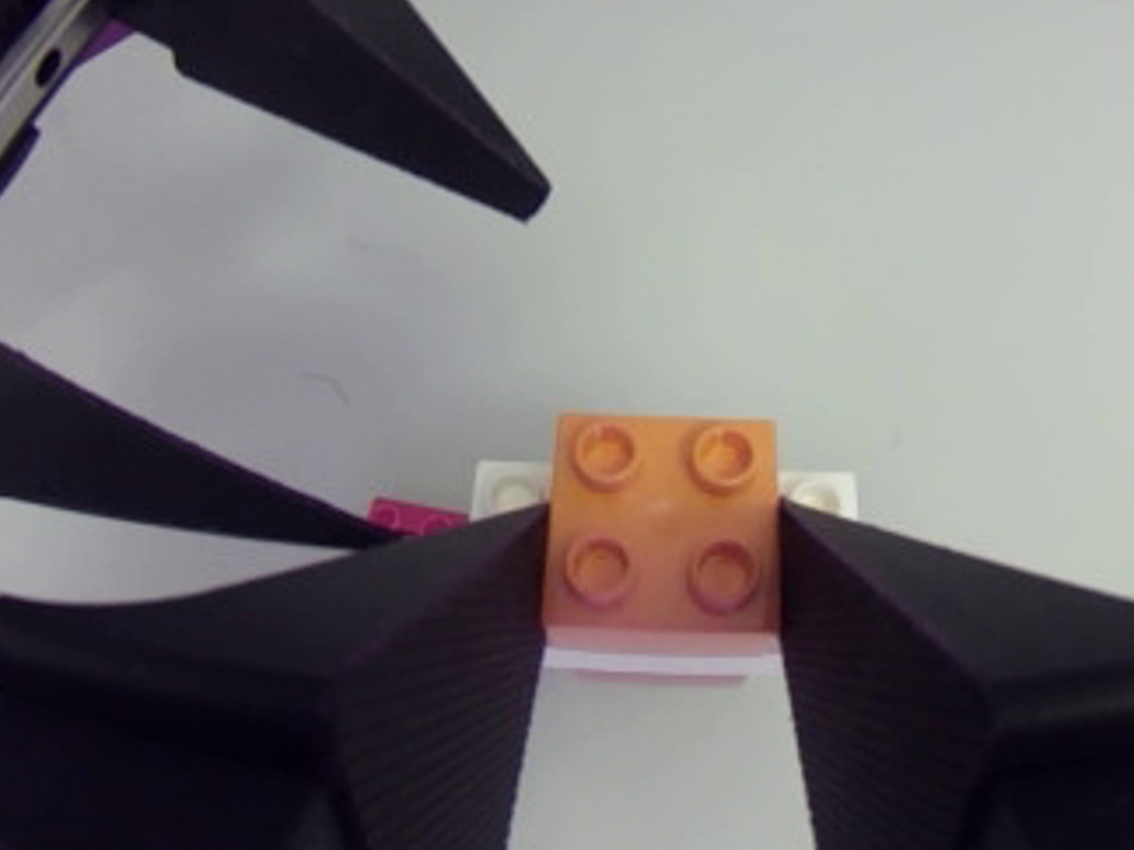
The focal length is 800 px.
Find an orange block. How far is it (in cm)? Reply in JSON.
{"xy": [659, 585], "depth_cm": 10.2}
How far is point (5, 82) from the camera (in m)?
0.087
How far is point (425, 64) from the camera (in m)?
0.108
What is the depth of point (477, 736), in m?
0.069
